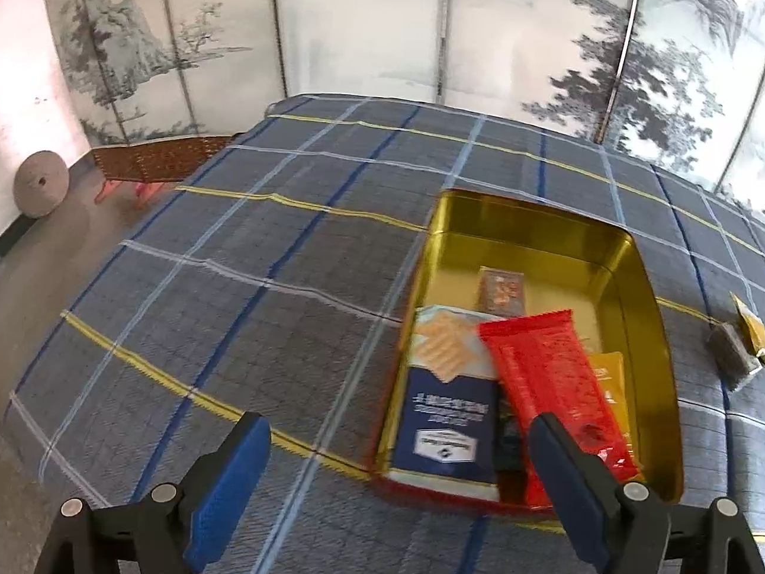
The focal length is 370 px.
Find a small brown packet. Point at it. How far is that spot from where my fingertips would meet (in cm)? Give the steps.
Where the fingertips would meet: at (398, 412), depth: about 13.1 cm
Small brown packet: at (500, 289), depth: about 25.5 cm
Forward = object depth - fingertip depth = 25.5 - 13.1 = 12.4 cm
Right of the fingertips: about 7.2 cm
Down from the fingertips: about -5.5 cm
Straight-line distance = sqrt(forward^2 + right^2 + down^2) = sqrt(12.4^2 + 7.2^2 + (-5.5)^2) = 15.4 cm
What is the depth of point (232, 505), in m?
0.076
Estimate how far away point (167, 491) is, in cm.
6.5
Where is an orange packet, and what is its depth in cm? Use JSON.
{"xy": [607, 371], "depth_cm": 19.3}
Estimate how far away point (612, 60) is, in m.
0.656
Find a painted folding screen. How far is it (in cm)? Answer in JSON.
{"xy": [376, 15], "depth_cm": 76.4}
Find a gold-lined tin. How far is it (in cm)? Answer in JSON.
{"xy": [530, 223], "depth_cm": 29.7}
